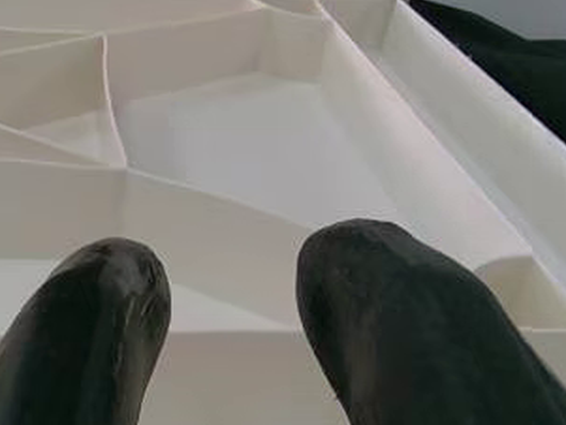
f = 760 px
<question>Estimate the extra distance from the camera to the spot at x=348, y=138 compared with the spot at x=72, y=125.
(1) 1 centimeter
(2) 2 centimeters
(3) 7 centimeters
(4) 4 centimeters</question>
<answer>(4) 4 centimeters</answer>
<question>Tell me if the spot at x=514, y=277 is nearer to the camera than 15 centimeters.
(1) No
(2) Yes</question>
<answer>(1) No</answer>
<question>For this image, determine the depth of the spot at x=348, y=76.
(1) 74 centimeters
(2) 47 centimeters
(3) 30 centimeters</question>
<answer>(3) 30 centimeters</answer>
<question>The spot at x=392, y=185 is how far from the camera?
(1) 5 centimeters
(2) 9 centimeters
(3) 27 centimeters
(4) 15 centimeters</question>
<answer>(3) 27 centimeters</answer>
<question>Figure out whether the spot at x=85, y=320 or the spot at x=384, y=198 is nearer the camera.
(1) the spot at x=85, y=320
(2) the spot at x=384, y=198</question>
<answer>(1) the spot at x=85, y=320</answer>
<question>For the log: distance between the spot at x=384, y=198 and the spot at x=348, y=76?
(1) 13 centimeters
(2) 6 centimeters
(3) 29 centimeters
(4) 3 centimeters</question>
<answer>(2) 6 centimeters</answer>
